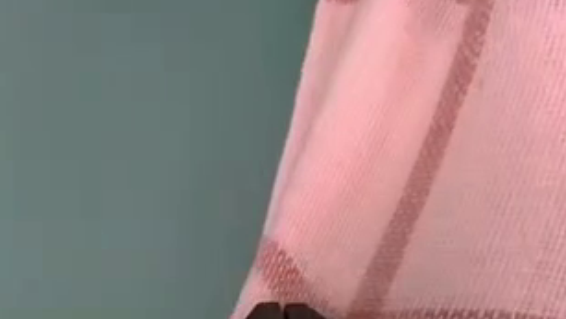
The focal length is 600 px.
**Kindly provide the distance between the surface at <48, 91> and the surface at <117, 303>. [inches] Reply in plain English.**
Measured point to point, the surface at <48, 91> and the surface at <117, 303> are 1.9 inches apart.

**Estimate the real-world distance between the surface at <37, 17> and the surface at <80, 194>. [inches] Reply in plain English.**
Taking depth into account, the surface at <37, 17> and the surface at <80, 194> are 1.6 inches apart.

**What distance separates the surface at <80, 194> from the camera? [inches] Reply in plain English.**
Relative to the camera, the surface at <80, 194> sits at a depth of 4.8 inches.

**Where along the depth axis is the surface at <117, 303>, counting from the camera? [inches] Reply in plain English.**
Measured from the camera, the surface at <117, 303> is 4.7 inches away.

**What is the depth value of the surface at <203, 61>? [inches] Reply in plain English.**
The estimated depth of the surface at <203, 61> from the camera is 5.0 inches.

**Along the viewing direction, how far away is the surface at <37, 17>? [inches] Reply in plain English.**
The camera sees the surface at <37, 17> at a depth of 5.1 inches.

